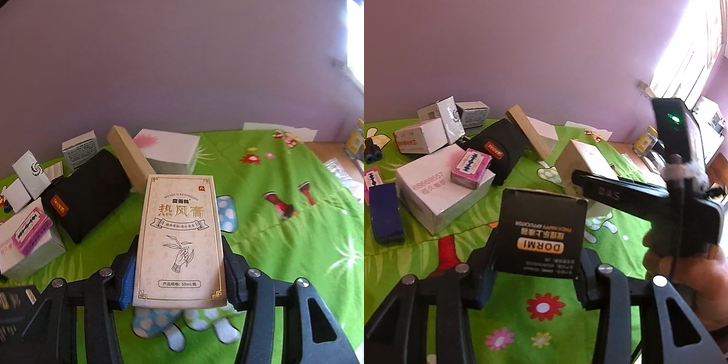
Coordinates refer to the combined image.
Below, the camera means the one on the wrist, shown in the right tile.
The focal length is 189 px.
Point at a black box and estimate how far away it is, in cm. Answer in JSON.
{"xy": [542, 233], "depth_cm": 8.6}
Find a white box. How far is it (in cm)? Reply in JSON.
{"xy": [440, 192], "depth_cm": 15.6}
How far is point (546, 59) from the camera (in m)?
0.310
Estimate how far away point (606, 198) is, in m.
0.155
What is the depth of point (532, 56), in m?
0.292
